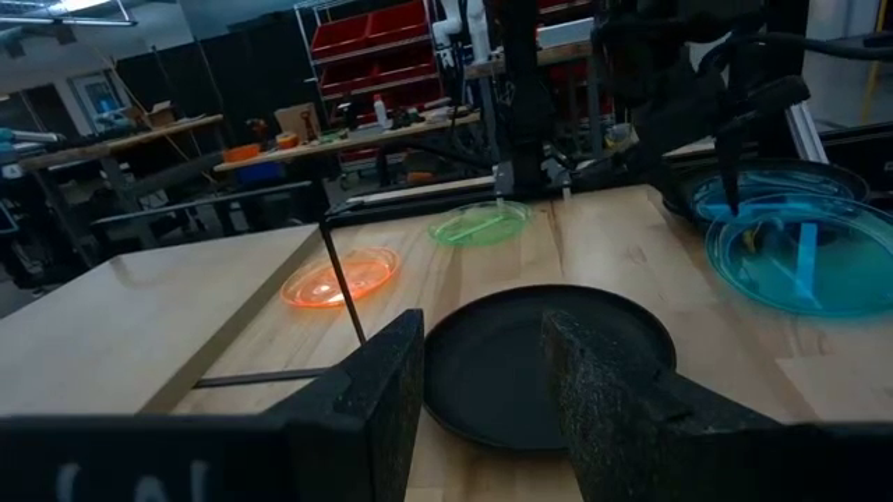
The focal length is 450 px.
Aiming the end effector at the black plate at (489, 402) requires, in the camera image, a move down.
Relative to my fingers, the blue plate at (801, 251) is on my right.
Counting only the direction the gripper points, the black plate at (489, 402) is ahead of the jaw tips by 18 cm.
